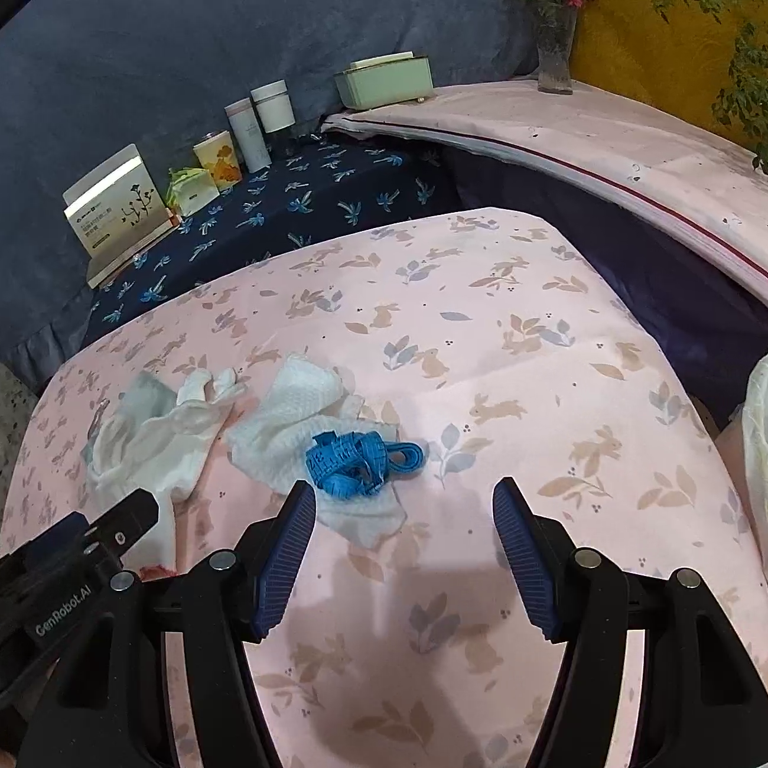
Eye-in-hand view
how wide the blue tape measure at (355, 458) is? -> Roughly 3.0 centimeters.
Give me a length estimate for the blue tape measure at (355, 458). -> It comes to about 5.7 centimeters.
